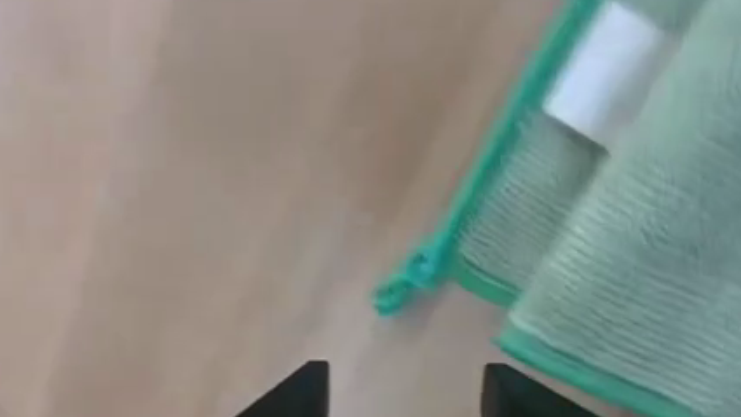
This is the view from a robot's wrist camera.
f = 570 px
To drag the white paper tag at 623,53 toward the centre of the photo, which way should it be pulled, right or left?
left
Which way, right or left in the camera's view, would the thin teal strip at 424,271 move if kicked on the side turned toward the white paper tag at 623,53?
left
